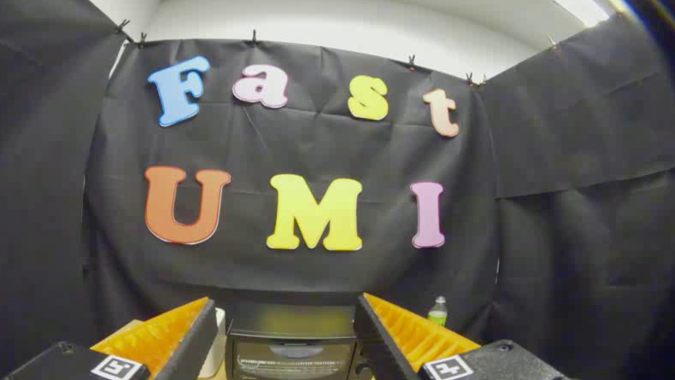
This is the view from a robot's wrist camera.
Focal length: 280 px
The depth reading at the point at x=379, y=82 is 1207 mm.
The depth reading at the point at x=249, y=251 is 859 mm.
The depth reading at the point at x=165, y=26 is 1039 mm.
